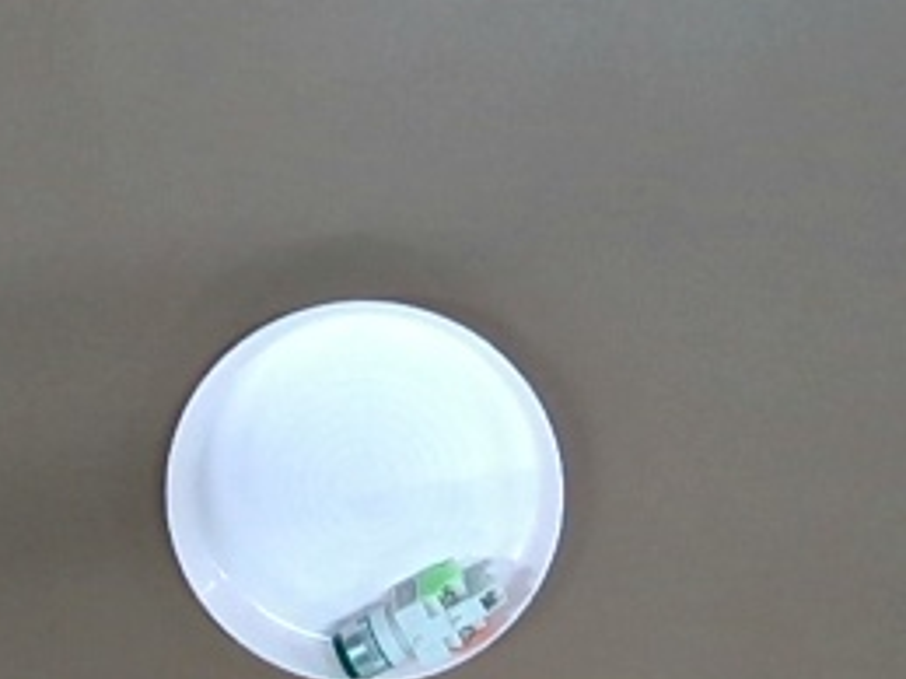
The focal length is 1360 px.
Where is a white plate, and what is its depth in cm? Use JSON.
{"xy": [362, 442], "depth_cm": 63.9}
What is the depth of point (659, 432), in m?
0.639
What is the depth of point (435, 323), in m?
0.623
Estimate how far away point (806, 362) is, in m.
0.634
